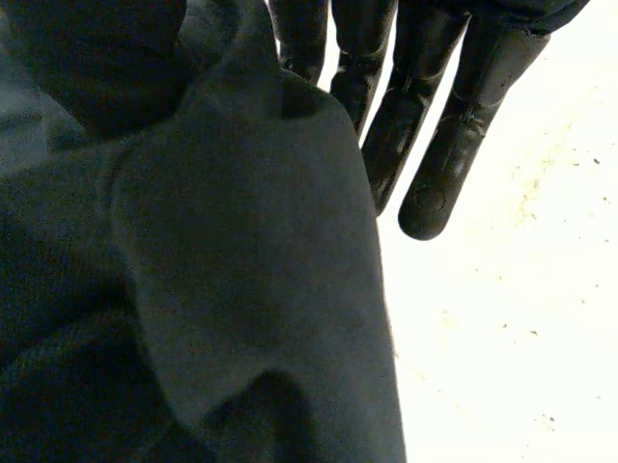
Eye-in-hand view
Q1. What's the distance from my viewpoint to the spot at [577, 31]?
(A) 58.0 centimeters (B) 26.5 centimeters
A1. A

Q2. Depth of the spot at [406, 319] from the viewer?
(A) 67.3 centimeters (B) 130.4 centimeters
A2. A

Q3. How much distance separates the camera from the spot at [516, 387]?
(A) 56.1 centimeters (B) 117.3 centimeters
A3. A

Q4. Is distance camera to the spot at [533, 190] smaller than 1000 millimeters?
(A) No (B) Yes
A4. B

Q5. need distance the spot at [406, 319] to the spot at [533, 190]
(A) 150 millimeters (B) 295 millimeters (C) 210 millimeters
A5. B

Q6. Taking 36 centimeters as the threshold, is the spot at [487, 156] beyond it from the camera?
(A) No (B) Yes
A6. B

